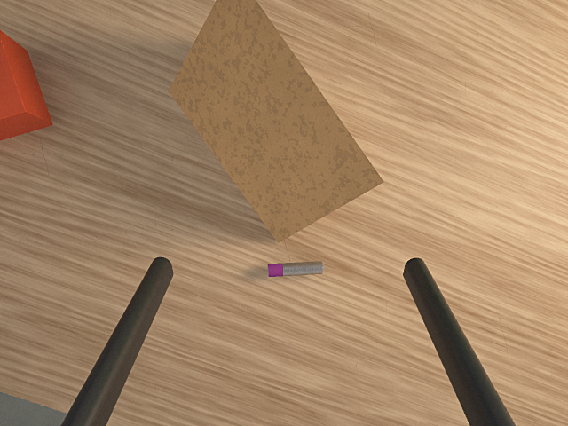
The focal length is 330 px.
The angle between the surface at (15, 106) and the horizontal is 0°.
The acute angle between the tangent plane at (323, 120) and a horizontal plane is 50°.
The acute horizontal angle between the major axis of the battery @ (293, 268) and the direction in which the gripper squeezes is 2°.
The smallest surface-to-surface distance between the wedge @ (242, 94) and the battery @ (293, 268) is 1.7 cm.
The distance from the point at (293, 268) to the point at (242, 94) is 13.5 cm.
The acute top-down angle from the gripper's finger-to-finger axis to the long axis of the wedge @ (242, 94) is 54°.
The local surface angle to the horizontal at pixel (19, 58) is 90°.
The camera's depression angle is 84°.
